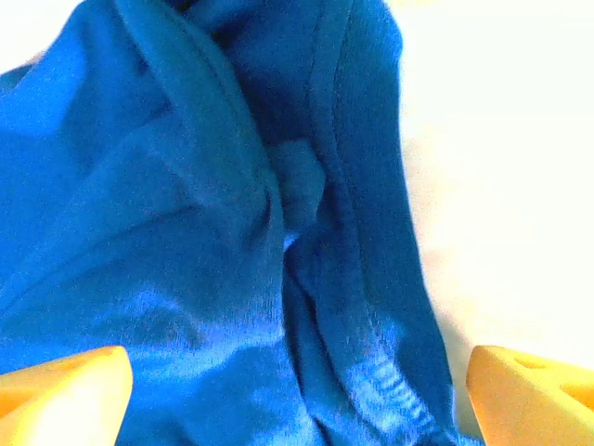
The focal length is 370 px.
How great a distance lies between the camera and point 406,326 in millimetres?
103

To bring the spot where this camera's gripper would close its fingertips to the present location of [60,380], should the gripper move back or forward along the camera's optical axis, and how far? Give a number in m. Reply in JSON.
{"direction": "back", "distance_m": 0.022}

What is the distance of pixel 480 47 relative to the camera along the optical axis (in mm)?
94

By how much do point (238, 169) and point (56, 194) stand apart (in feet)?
0.26

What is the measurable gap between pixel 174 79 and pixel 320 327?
0.08m

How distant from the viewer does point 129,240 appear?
0.361 feet

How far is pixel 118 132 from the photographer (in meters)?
0.11

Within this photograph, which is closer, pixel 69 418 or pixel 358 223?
pixel 69 418

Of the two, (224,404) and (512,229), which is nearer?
(512,229)

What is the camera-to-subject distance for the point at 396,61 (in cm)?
9.1

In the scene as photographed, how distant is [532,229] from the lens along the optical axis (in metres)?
0.10

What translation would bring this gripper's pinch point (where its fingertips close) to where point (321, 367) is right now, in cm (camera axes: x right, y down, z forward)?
(0.7, 0.6, 1.5)

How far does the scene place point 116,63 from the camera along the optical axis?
10.7cm

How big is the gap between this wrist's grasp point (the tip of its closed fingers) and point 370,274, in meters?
0.03

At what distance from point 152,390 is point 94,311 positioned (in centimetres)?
3.4

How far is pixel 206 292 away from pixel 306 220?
35 millimetres

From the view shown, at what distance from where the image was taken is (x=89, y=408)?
3.00 inches

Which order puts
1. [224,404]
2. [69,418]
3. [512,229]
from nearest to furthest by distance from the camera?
1. [69,418]
2. [512,229]
3. [224,404]

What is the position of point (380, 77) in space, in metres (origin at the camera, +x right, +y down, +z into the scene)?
(0.021, -0.038, 0.092)

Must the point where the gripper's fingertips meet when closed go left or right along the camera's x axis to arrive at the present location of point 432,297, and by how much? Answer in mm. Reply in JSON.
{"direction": "right", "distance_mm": 39}

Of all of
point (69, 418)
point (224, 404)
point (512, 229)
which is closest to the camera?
point (69, 418)

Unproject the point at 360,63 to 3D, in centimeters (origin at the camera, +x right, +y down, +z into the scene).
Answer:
(1.6, -4.1, 9.1)

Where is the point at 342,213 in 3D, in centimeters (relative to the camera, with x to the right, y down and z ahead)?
(1.3, -0.4, 10.5)

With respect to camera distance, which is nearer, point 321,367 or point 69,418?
point 69,418

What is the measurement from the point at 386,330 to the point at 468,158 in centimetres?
5.2

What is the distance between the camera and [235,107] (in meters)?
0.09

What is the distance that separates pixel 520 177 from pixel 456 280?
0.107ft
